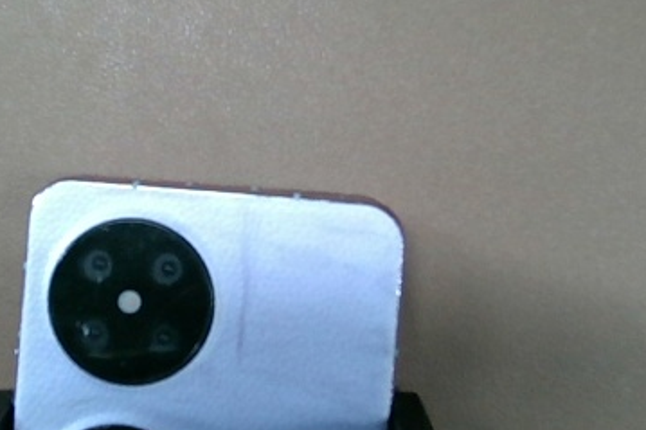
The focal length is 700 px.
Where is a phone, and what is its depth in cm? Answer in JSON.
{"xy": [204, 391], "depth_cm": 13.5}
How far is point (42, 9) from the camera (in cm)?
15.6
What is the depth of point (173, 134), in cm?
15.4
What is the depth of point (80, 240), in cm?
13.4
